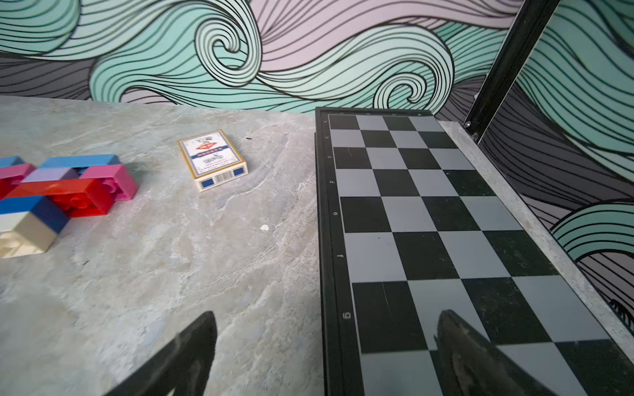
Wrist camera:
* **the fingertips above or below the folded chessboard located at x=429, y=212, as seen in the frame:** Below
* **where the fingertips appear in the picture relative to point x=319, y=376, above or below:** Above
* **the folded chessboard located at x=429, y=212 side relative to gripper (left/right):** Right
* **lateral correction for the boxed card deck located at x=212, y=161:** 133 millimeters to the left
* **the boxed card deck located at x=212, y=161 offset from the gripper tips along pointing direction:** 189 millimeters
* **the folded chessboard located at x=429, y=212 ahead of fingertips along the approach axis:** 112 millimeters
